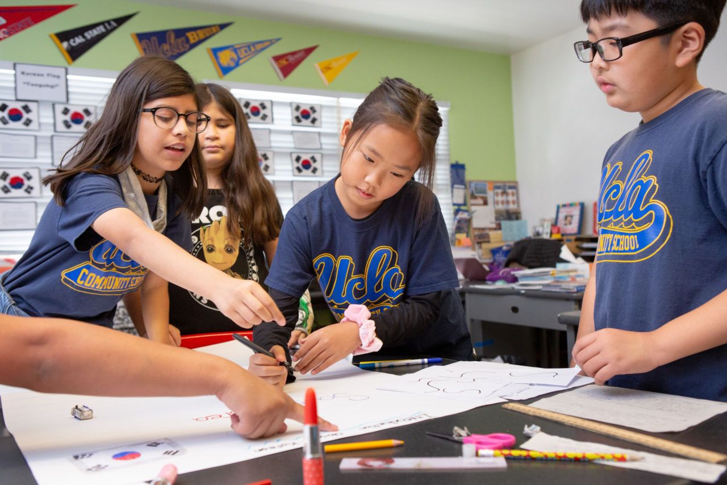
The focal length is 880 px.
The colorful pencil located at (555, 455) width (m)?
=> I'd put it at 0.008 metres.
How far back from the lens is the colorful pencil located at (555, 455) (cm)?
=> Estimated at 91.9 centimetres.
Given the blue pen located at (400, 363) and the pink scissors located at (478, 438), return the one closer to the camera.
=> The pink scissors, it seems.
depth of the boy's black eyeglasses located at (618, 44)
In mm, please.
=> The camera is 1238 millimetres from the boy's black eyeglasses located at (618, 44).
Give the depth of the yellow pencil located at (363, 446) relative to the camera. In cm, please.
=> I'd estimate 97.0 centimetres.
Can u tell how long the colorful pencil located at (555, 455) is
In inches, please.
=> close to 6.7 inches
